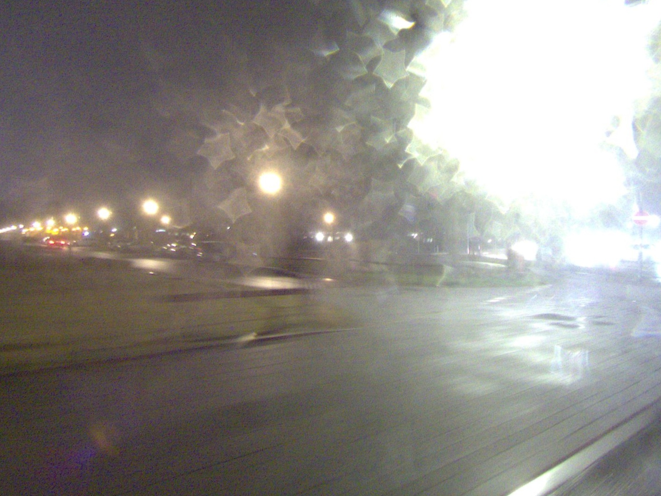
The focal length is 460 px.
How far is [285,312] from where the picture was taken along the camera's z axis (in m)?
8.40

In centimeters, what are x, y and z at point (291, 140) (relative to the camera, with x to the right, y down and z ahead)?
(-73, -192, 856)

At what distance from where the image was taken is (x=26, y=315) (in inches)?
291

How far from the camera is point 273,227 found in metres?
43.4

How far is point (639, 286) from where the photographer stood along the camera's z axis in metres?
15.3

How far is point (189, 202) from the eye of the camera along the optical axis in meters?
65.2

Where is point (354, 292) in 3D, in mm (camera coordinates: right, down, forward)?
(652, 1169, 12714)

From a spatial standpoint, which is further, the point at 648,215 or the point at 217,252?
the point at 217,252

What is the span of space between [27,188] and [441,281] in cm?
3265

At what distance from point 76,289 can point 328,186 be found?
95.4ft

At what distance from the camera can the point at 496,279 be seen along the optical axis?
1635 cm

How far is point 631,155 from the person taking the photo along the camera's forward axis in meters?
18.6

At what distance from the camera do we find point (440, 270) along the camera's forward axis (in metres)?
19.6

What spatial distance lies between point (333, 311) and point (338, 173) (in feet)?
112

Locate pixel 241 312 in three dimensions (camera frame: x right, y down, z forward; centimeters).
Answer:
(-160, 112, 833)

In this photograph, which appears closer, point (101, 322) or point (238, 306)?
point (101, 322)

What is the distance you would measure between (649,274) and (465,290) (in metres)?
12.5

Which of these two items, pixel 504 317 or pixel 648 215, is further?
pixel 648 215

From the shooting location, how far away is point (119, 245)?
52.6 metres

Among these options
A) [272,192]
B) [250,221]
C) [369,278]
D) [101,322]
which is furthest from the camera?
[272,192]

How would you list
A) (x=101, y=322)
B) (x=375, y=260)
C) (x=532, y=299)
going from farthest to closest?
1. (x=375, y=260)
2. (x=532, y=299)
3. (x=101, y=322)

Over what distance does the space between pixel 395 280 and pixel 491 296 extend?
530 centimetres

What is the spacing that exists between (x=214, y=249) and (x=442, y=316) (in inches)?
1057
